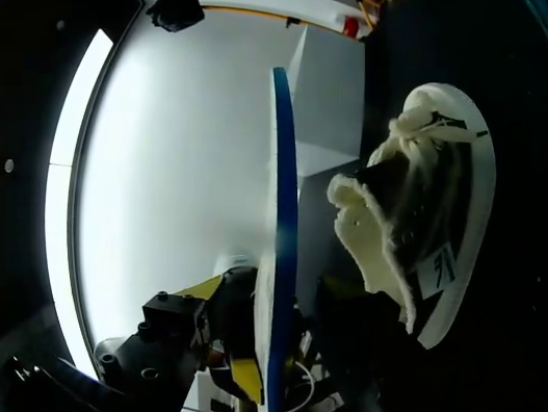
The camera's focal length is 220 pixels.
**Next: the shoe near 428,224 or pixel 228,247, which is closer to the camera?**
the shoe near 428,224

**distance camera pixel 211,199**
1559 mm

**Is the camera closer to pixel 366,177 than to pixel 304,101?**
yes

**Give me the range from the camera to pixel 425,180.**
117 mm

**Looking at this photo, what's the depth of pixel 341,259?**
377 mm

**distance pixel 211,199 and the shoe near 428,224**
1548 mm

